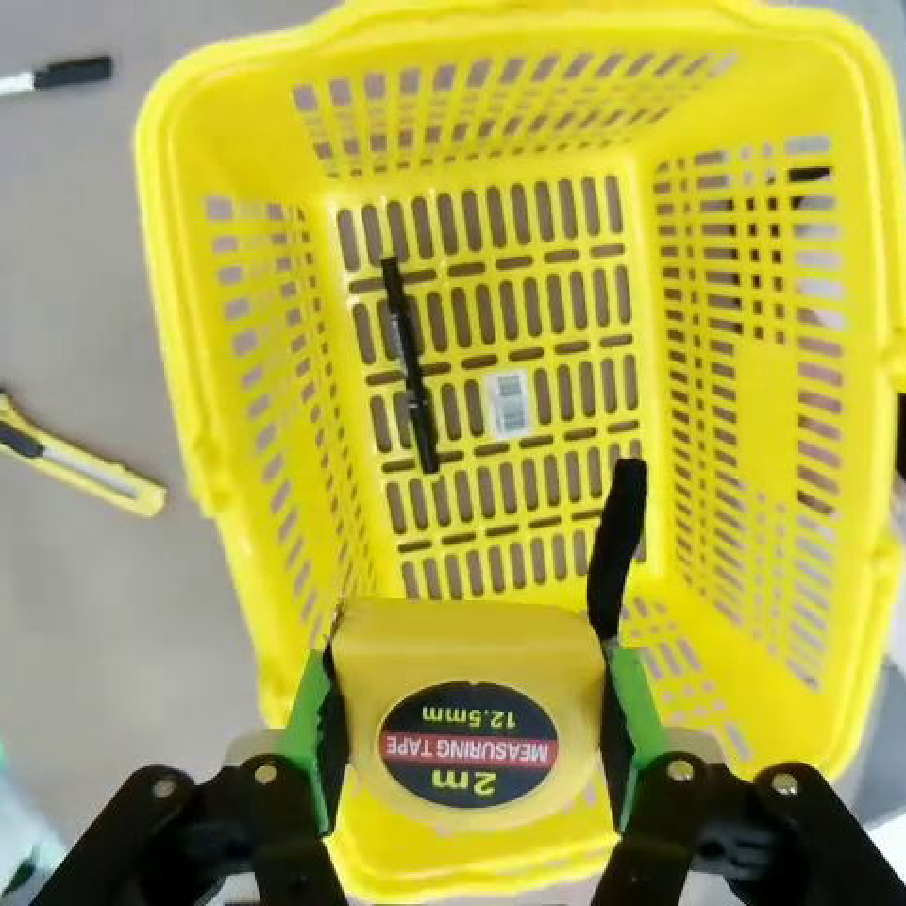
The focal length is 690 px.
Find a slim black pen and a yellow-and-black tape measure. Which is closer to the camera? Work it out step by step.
Slim black pen: at (410, 369), depth ≈ 37.6 cm
Yellow-and-black tape measure: at (469, 727), depth ≈ 12.7 cm
Comparison: 12.7 < 37.6
Answer: yellow-and-black tape measure
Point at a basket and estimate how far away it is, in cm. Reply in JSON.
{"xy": [238, 395], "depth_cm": 21.8}
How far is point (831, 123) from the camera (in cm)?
21.1
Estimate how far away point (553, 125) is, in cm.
29.3
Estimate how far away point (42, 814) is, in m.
0.47
